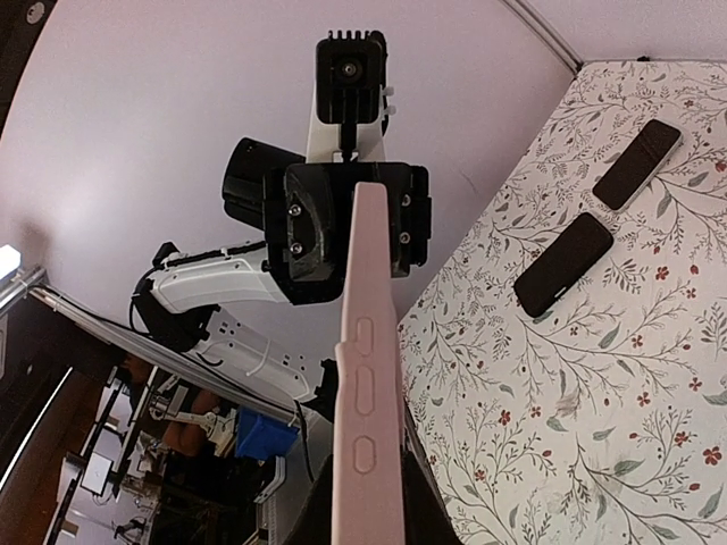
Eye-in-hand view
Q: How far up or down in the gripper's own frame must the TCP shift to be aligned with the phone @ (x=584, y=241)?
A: Down by 0.064 metres
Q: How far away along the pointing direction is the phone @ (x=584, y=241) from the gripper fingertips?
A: 0.347 metres
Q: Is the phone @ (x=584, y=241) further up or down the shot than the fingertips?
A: Up
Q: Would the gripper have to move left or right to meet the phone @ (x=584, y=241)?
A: Right
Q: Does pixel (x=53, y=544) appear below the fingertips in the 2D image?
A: Yes
